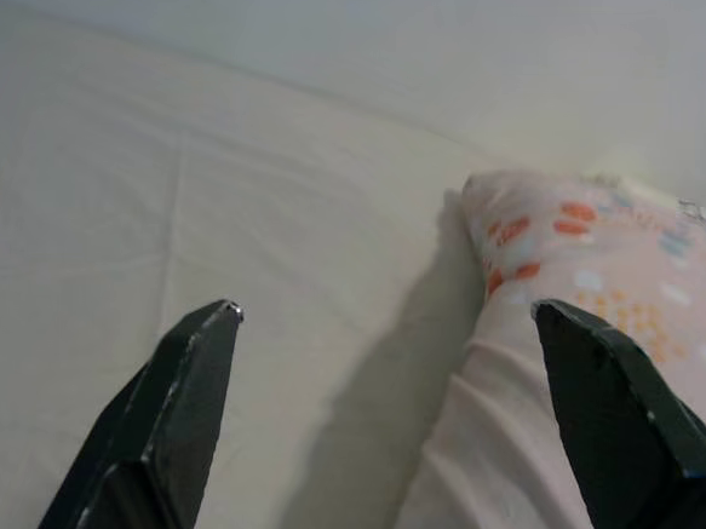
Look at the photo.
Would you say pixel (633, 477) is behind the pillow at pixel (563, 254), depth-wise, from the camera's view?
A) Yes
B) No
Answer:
B)
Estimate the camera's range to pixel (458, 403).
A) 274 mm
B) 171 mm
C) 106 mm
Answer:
A)
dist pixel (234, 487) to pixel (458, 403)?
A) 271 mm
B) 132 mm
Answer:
B)
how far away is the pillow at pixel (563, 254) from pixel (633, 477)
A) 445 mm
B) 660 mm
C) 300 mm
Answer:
C)
